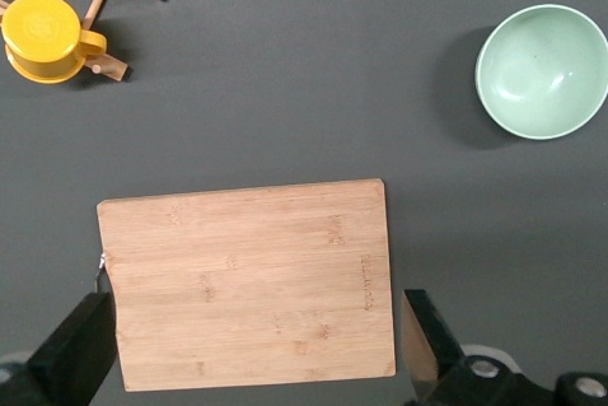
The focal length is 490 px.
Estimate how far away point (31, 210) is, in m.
0.583
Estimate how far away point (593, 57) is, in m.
0.500
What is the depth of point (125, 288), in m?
0.578
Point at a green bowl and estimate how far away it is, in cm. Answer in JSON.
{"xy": [546, 61], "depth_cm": 53.3}
